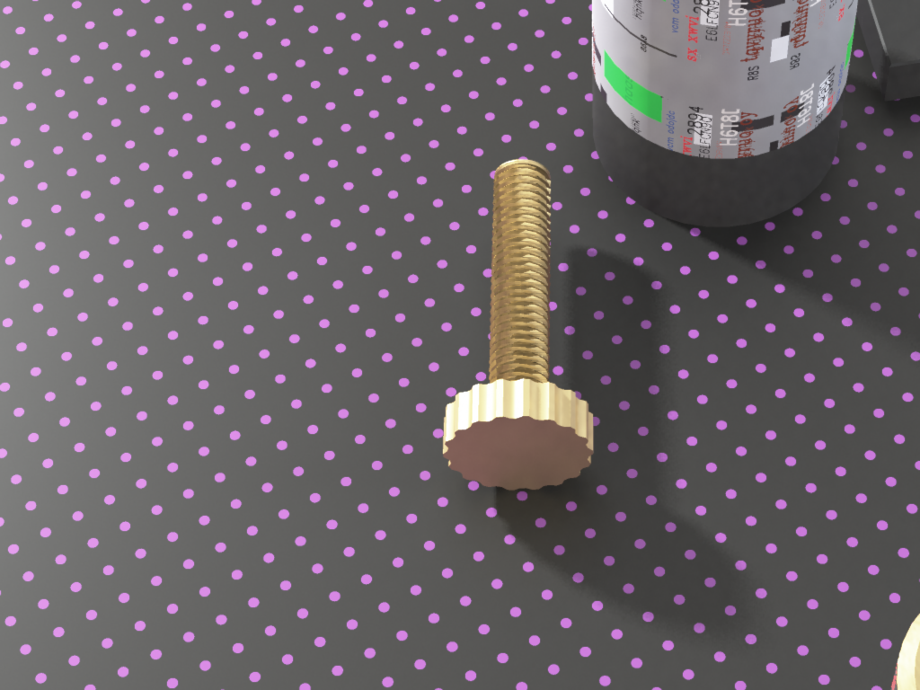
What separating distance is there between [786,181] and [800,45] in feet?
0.243

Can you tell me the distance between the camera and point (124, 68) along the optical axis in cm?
91.3

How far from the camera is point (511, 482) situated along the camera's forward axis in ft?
2.645

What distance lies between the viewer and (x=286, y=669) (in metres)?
0.780

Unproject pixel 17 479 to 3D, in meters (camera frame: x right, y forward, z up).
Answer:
(-0.147, 0.821, -0.045)

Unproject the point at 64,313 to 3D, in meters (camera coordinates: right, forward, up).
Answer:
(-0.137, 0.856, 0.011)

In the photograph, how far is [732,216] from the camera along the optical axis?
85.7 cm

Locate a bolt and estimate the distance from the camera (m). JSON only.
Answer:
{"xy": [519, 397], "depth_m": 0.774}

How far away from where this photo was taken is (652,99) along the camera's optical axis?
0.814 meters

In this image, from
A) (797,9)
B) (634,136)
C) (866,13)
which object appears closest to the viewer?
(797,9)

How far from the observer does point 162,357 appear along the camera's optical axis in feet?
2.770

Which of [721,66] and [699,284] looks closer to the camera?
[721,66]

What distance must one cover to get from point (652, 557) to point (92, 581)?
181 mm

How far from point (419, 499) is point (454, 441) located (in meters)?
0.035

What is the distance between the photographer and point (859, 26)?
90.7 centimetres

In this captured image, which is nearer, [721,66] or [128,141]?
[721,66]

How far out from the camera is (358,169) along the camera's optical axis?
88.3 centimetres

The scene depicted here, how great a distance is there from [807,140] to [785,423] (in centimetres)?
9.7
